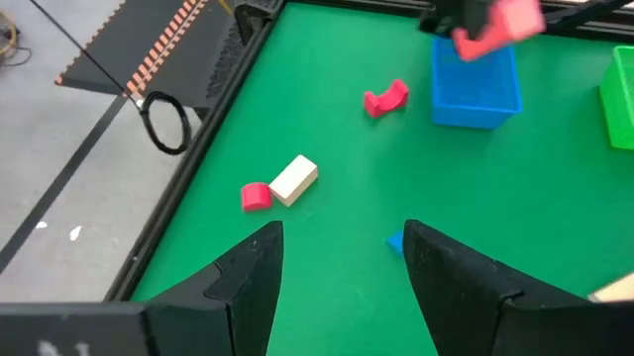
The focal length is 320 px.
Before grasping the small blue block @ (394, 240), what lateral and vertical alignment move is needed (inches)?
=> 3.1 inches to the right, then 5.7 inches down
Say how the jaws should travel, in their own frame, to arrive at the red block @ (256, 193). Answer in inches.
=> 3.7 inches to the left, then 4.0 inches down, then 11.3 inches forward
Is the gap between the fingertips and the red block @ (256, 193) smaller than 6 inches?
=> no
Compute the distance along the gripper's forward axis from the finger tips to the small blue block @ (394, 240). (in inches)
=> 9.6 inches
